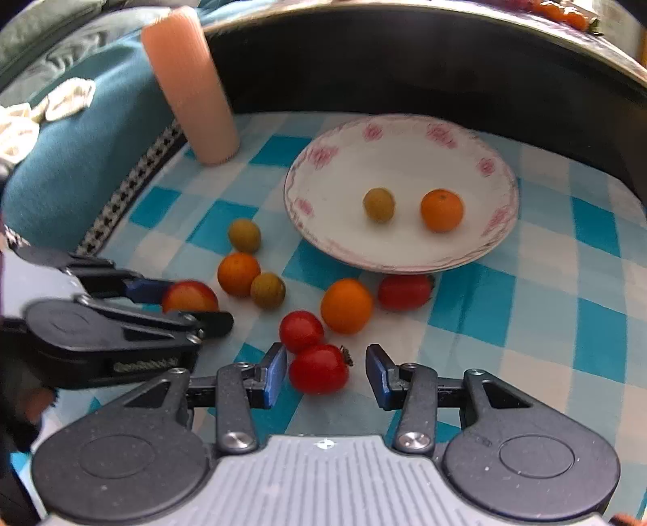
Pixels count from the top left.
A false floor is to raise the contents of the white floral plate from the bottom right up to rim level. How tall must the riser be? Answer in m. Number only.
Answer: 0.029
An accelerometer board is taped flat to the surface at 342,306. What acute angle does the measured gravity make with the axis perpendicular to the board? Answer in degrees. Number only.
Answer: 27
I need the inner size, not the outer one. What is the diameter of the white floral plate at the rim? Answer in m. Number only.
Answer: 0.176
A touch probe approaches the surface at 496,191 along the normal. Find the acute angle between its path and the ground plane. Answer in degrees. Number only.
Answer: 42
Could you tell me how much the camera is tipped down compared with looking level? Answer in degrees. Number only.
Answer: 55
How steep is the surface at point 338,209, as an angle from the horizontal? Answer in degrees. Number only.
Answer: 11
